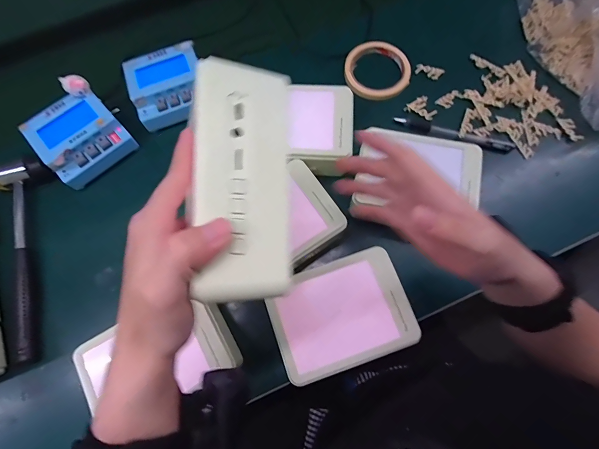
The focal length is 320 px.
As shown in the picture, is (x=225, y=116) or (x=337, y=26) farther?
(x=337, y=26)

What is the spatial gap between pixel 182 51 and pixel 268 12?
0.584 ft

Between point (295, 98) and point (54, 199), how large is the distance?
0.354 meters

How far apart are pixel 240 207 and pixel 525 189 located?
42.0 centimetres

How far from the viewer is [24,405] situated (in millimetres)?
370

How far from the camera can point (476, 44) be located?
2.043 feet

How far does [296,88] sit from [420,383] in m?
0.452

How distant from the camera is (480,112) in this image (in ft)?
1.461

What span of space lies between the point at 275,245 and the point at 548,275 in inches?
8.15

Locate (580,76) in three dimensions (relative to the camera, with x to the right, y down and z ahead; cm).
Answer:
(39.7, -21.0, 45.4)

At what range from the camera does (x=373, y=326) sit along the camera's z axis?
345 mm

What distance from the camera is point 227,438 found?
21.0cm

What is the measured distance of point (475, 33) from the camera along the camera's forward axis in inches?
25.06

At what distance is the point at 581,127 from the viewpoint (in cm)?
43.0

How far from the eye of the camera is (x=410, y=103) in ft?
1.478

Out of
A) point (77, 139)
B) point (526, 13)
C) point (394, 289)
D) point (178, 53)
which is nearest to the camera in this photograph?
point (394, 289)

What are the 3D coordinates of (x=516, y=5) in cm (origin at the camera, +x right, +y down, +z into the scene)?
(34.3, -34.7, 50.7)

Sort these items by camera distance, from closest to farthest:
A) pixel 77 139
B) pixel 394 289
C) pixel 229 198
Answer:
1. pixel 229 198
2. pixel 394 289
3. pixel 77 139

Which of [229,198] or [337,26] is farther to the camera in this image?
[337,26]

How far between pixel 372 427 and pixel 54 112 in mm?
619

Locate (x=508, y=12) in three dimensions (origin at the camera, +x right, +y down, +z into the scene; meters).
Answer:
(0.345, -0.351, 0.531)

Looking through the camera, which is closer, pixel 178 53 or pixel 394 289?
pixel 394 289

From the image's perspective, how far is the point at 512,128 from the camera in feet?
1.445
